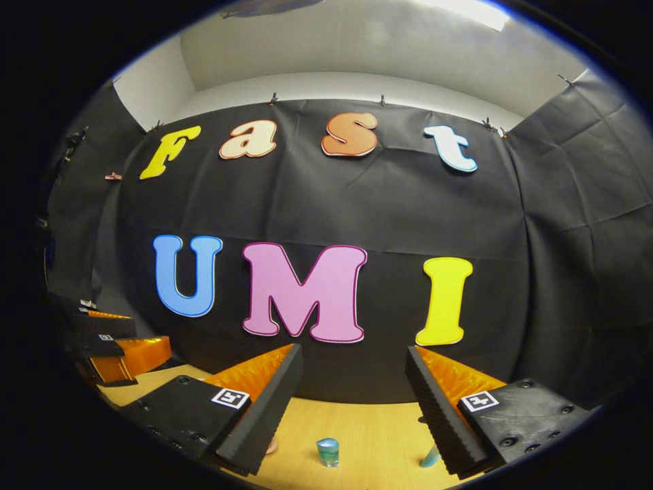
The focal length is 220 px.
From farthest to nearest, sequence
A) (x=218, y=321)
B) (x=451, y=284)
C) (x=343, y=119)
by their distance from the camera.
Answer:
(x=343, y=119), (x=218, y=321), (x=451, y=284)

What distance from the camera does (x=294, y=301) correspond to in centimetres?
58.2

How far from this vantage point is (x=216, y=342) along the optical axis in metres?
0.612

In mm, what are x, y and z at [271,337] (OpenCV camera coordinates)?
(-172, 310, 583)

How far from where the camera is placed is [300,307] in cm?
57.8

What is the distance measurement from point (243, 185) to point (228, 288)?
38.5 centimetres

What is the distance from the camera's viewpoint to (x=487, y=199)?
61.7 cm

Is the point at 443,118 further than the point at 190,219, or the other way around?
the point at 443,118

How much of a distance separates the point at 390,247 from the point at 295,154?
0.487 metres

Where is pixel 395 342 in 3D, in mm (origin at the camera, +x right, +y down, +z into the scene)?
(189, 315, 538)

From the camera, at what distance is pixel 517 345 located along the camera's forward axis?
46.3cm

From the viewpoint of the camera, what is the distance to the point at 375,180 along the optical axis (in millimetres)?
661

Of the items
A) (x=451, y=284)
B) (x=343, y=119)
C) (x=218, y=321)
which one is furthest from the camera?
(x=343, y=119)

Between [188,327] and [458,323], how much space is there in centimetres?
91.9

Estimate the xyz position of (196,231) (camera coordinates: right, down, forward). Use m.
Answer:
(-0.457, -0.055, 0.659)

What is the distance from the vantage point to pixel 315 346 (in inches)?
22.14

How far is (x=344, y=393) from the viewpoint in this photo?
0.547 m

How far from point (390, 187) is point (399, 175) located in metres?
0.067

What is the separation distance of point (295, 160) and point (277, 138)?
0.173 meters

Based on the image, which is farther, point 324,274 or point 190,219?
point 190,219

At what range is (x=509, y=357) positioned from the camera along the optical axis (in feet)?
1.506

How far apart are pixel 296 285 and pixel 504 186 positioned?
0.884 meters

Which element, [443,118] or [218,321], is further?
[443,118]
